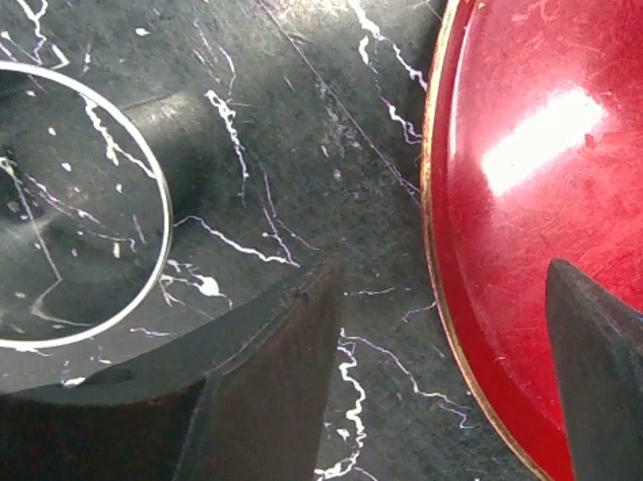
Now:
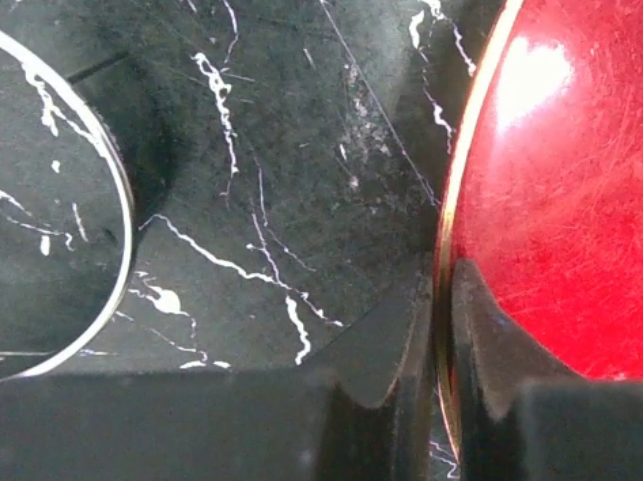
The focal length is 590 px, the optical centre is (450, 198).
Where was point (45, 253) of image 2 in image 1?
[117, 256]
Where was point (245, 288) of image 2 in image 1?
[266, 270]
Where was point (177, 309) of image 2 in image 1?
[216, 291]
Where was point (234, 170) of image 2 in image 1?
[245, 175]
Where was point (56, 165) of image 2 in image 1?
[119, 187]
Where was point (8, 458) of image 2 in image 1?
on the gripper
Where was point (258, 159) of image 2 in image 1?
[262, 164]
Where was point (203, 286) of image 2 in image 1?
[234, 271]
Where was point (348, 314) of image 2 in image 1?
[350, 283]
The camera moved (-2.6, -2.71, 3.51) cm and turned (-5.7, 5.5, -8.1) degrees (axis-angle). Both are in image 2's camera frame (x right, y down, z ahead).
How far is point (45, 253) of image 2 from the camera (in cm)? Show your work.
In image 1: (117, 256)
Lens distortion: small
With the camera's turn undone = (117, 256) rotated by (5.7, -5.5, 8.1) degrees = (37, 145)
Parallax in y = 145 - 253 = -108 px
Pixels from centre = 145 - 198 = -53 px
Depth = (focal length * move down - pixels from centre * move ahead) / parallax = (590 * (-2.71) - (-53) * 3.51) / (-108) = (-1598.9 - (-186.03)) / (-108) = -1412.87 / (-108) = 13.1 cm
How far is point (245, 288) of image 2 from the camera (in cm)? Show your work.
In image 1: (266, 270)
Lens distortion: small
With the camera's turn undone = (266, 270) rotated by (5.7, -5.5, 8.1) degrees = (198, 181)
Parallax in y = 181 - 288 = -107 px
Pixels from centre = 181 - 198 = -17 px
Depth = (focal length * move down - pixels from centre * move ahead) / parallax = (590 * (-2.71) - (-17) * 3.51) / (-107) = (-1598.9 - (-59.67)) / (-107) = -1539.23 / (-107) = 14.4 cm
